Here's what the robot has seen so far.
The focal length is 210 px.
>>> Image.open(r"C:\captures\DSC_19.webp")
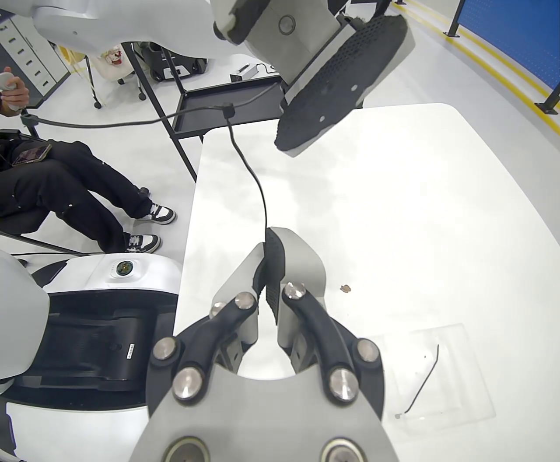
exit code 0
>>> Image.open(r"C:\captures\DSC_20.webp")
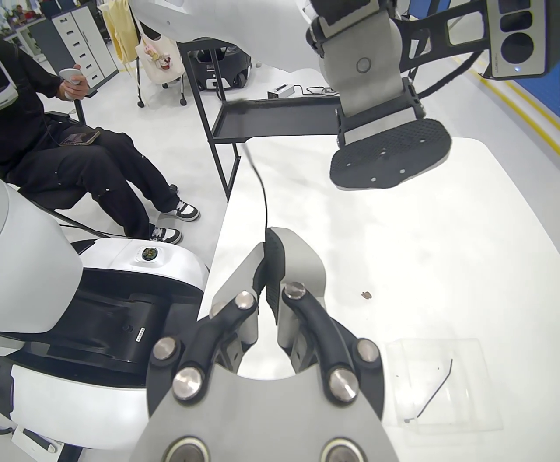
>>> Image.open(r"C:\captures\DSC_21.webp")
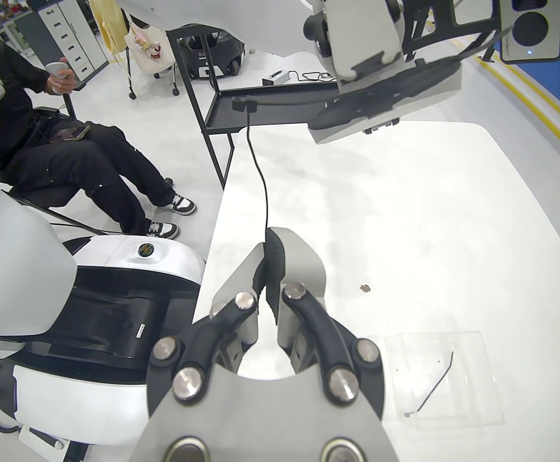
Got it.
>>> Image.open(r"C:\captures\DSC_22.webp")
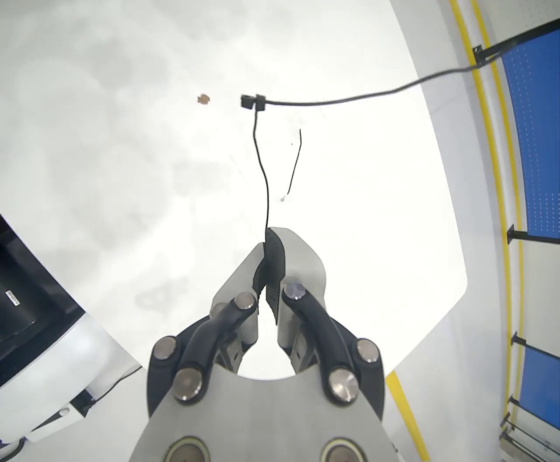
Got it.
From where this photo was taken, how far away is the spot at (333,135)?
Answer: 31.0 centimetres.
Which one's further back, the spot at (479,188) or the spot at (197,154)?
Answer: The spot at (479,188) sits farther back.
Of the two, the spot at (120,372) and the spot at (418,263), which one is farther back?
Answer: The spot at (120,372).
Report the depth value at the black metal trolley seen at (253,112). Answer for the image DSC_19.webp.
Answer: It's about 78.4 centimetres away.
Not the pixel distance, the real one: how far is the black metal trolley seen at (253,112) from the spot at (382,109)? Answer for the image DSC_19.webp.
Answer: 48.5 centimetres
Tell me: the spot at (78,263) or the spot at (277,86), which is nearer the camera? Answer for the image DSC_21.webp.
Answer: The spot at (78,263) is nearer.
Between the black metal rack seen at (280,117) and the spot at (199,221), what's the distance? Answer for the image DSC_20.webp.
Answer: The distance is about 62.5 centimetres.
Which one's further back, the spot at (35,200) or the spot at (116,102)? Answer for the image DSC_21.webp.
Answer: Probably the spot at (116,102).
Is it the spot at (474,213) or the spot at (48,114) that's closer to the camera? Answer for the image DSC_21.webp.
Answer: The spot at (474,213) sits closer.
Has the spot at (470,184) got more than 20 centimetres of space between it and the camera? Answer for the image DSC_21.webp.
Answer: yes
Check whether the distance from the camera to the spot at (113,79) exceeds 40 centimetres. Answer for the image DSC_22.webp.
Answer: no
